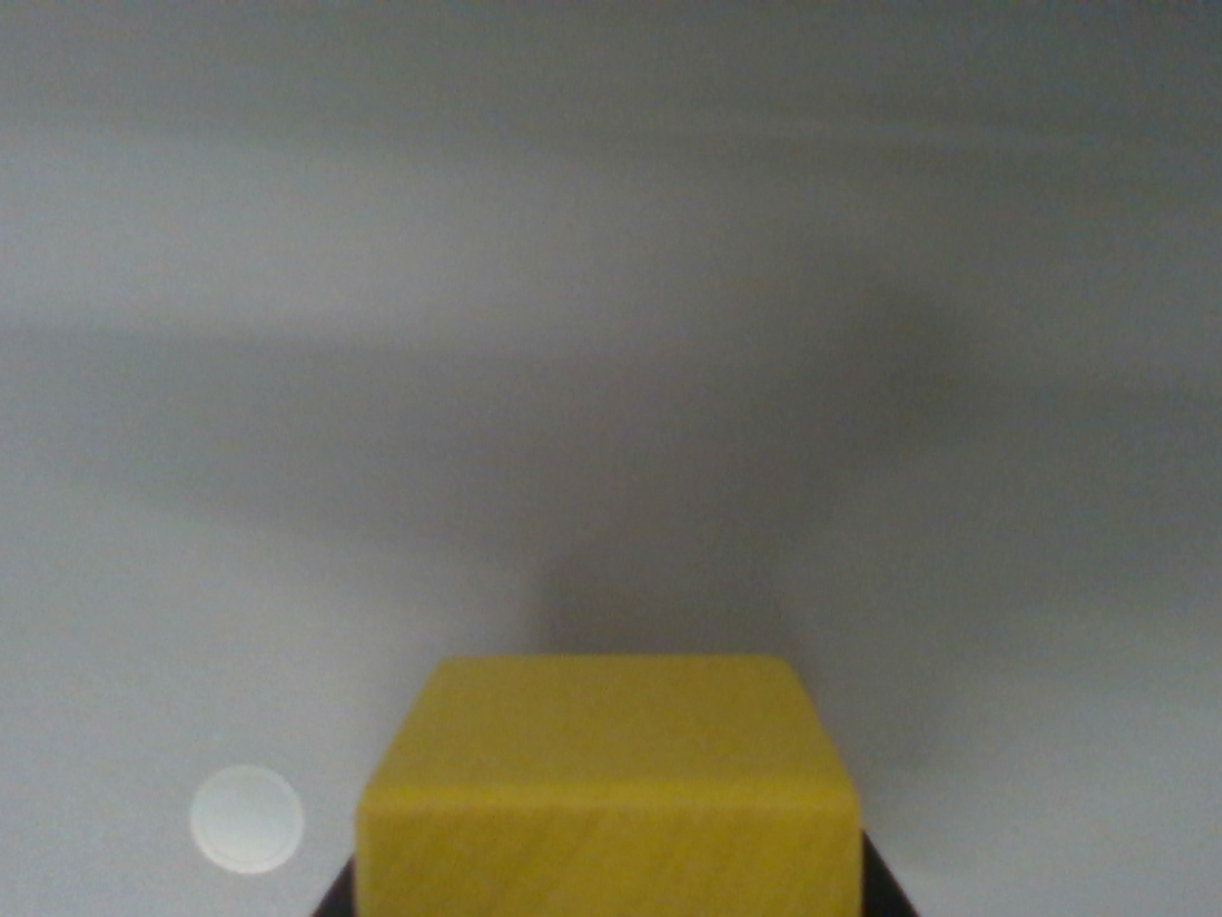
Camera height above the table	15.4 centimeters
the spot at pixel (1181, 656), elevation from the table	0.0 centimeters
